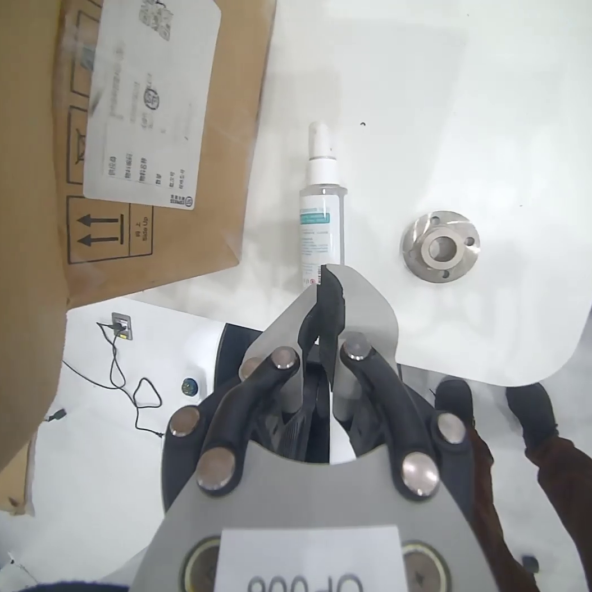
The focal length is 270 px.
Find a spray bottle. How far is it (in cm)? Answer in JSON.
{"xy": [320, 200], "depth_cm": 19.8}
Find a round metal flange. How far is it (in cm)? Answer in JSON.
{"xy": [440, 246], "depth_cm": 19.8}
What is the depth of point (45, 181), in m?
0.100
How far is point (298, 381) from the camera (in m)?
0.084
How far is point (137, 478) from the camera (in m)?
1.437
